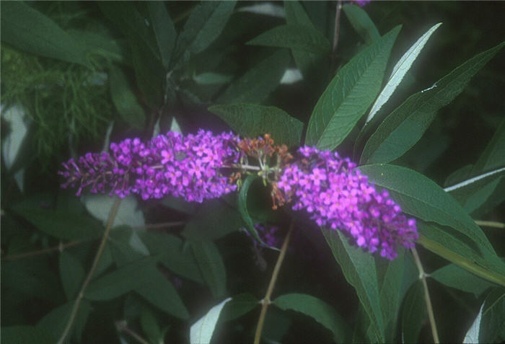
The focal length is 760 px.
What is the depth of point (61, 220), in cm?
68.9
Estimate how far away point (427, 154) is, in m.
0.695
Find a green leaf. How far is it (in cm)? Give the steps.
Location: (420, 112)
Edges: (361, 163), (504, 42)
Apparent size = √((504 − 361)² + (163 − 42)²) = 187 px
Real size ≈ 12.5 cm
Depth = focal length × real size / apparent size = 760 × 12.5 / 187 = 50.8 cm
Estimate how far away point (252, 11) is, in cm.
68.3
